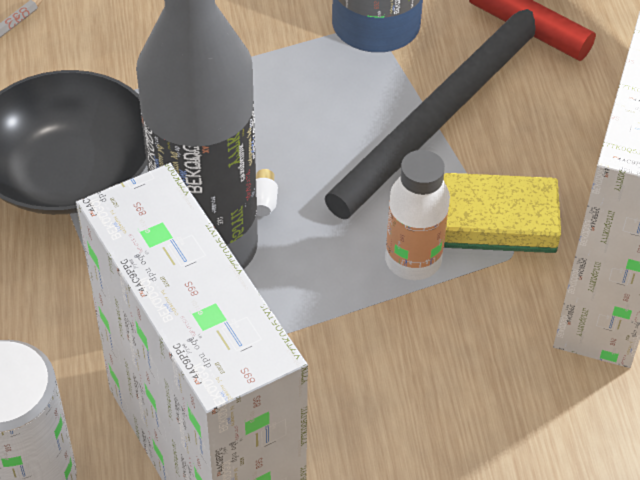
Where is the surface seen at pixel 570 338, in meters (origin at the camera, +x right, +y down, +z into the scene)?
(0.176, 0.069, 1.050)

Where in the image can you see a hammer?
(458, 93)

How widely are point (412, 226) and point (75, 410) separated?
26.7 cm

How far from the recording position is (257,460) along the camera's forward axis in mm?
856

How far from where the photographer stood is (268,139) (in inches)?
46.64

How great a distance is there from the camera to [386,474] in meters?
1.00

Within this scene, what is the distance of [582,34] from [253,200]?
34.0cm

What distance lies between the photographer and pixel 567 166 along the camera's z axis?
1172 millimetres

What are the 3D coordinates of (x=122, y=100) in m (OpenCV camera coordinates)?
(-0.155, -0.110, 1.171)

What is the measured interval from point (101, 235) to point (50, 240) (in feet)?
0.89

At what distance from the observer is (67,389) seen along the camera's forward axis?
1038 mm

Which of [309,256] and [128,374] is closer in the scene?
[128,374]

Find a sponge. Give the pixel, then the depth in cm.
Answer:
(503, 213), 111.0 cm

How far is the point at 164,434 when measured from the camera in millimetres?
920

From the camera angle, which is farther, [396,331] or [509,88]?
[509,88]

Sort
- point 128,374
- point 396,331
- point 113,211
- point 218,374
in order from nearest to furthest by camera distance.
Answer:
point 218,374
point 113,211
point 128,374
point 396,331

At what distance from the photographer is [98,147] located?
1.17m

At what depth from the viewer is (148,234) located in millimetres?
861

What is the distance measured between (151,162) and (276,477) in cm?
25.1
